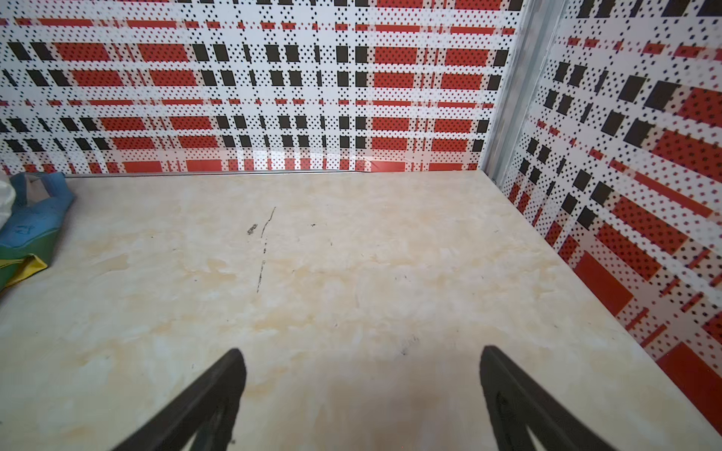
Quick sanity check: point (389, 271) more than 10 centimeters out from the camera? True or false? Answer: True.
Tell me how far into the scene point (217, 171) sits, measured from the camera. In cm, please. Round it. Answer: 50 centimeters.
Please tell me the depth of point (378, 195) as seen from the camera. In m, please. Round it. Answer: 0.40 meters.
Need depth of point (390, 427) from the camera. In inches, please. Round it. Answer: 7 inches.
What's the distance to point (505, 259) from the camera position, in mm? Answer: 293 millimeters.
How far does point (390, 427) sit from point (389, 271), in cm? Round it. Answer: 13 centimeters.
